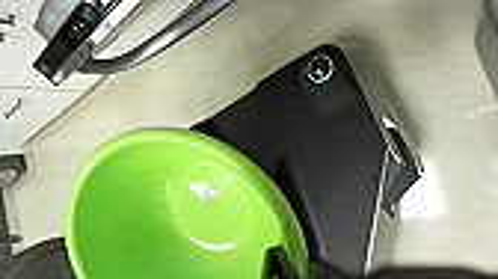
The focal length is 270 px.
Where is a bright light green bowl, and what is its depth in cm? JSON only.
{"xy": [179, 212], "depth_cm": 17.9}
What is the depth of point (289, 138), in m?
0.579
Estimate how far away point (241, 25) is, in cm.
98.1
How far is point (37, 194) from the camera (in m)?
1.920
